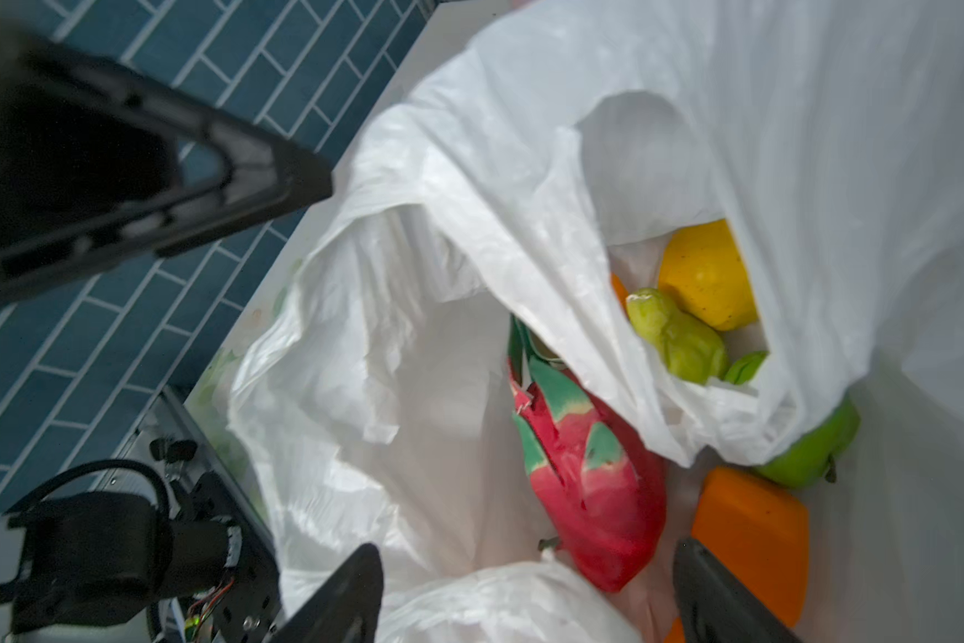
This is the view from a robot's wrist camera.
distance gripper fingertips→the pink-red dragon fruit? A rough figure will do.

About 5 inches.

